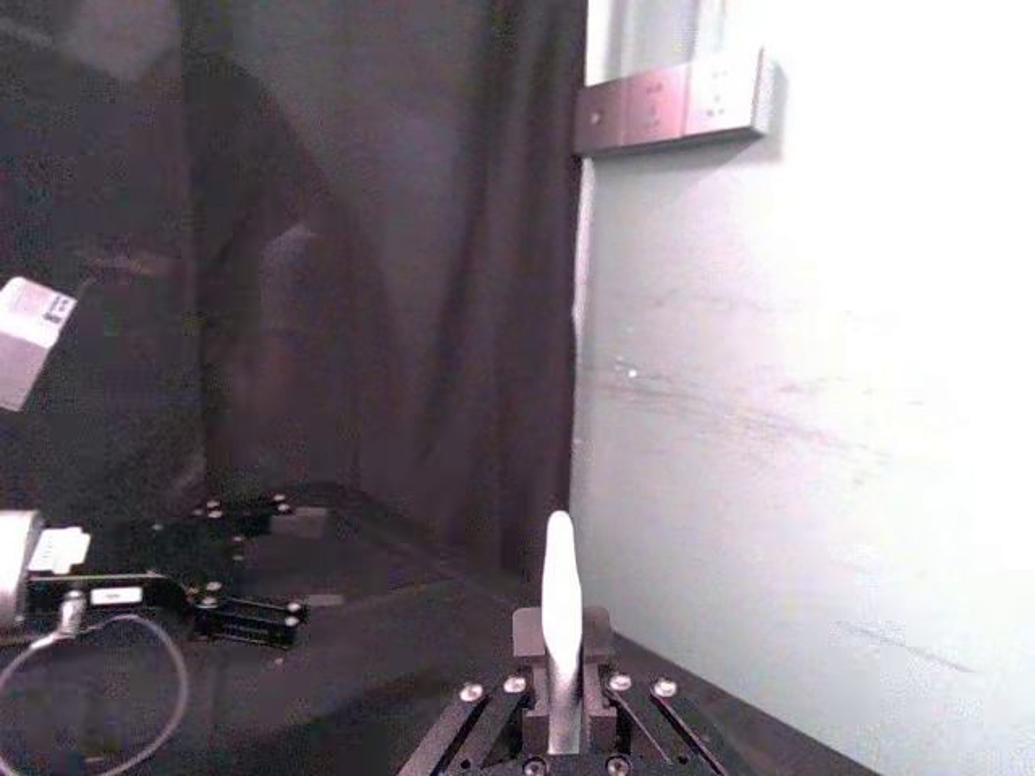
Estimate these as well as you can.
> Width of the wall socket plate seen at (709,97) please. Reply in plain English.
Close to 3.7 inches.
